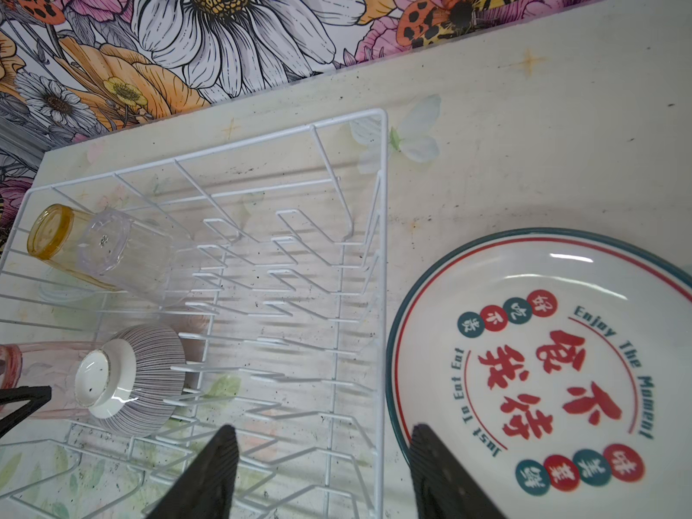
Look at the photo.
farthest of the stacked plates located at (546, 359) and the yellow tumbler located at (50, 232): The yellow tumbler
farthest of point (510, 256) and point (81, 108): Point (81, 108)
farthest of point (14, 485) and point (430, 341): Point (14, 485)
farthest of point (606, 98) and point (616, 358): Point (606, 98)
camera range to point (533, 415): 20 cm
